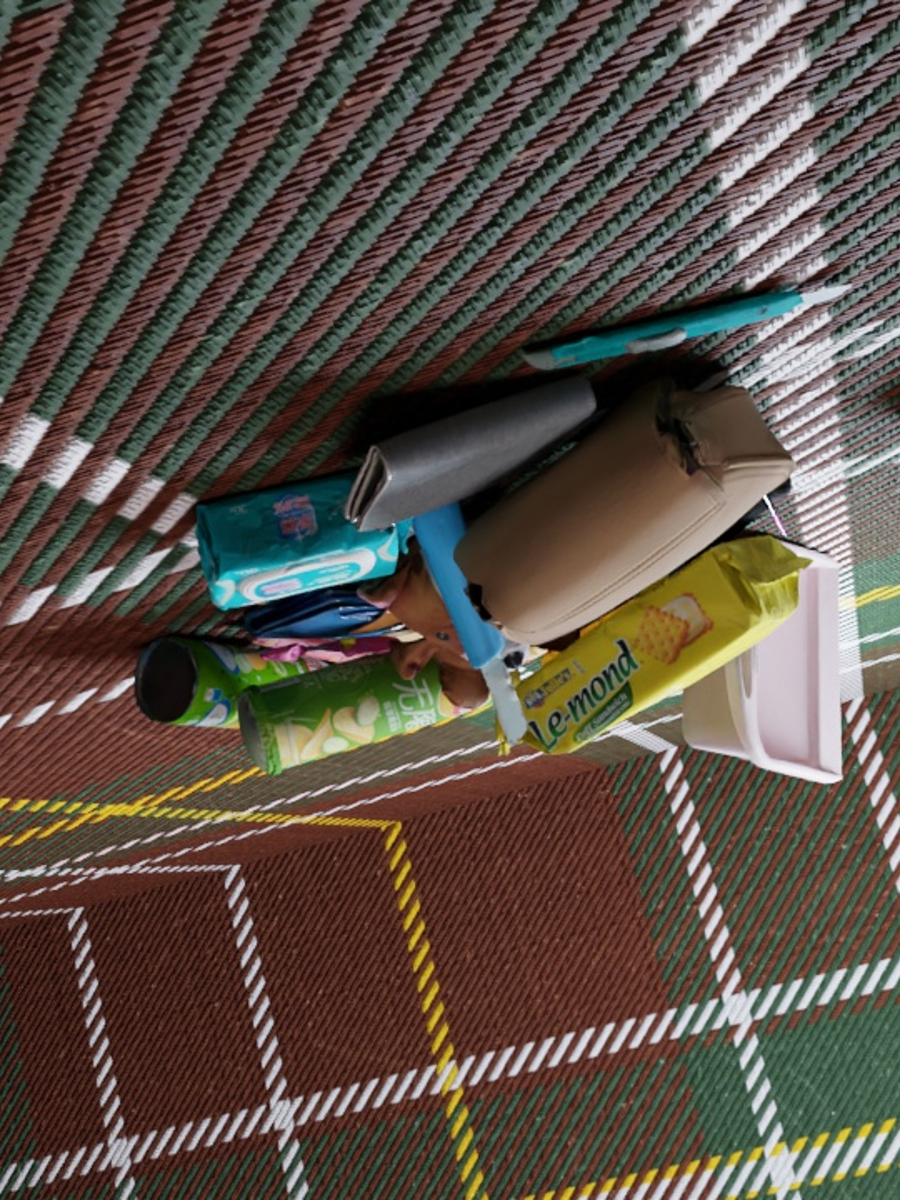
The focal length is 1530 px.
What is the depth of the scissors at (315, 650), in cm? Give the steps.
Opposite edges: (251, 646), (394, 643)
True span across the line of sight ≈ 11.0 cm
Span in the image = sqrt((394 - 251)^2 + (646 - 643)^2) = 143 px
Depth = focal length * true span / span in the image = 1530 * 11.0 / 143 = 117.7 cm
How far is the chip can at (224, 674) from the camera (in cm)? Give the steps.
Opposite edges: (143, 648), (321, 667)
True span across the line of sight ≈ 14.8 cm
Span in the image = sqrt((321 - 143)^2 + (667 - 648)^2) = 179 px
Depth = focal length * true span / span in the image = 1530 * 14.8 / 179 = 126.5 cm
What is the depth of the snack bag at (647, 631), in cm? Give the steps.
Opposite edges: (525, 740), (810, 556)
True span across the line of sight ≈ 25.4 cm
Span in the image = sqrt((810 - 525)^2 + (740 - 556)^2) = 339 px
Depth = focal length * true span / span in the image = 1530 * 25.4 / 339 = 114.6 cm
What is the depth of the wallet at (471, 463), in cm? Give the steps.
Opposite edges: (347, 498), (596, 408)
True span across the line of sight ≈ 14.9 cm
Span in the image = sqrt((596 - 347)^2 + (498 - 408)^2) = 265 px
Depth = focal length * true span / span in the image = 1530 * 14.9 / 265 = 86.0 cm
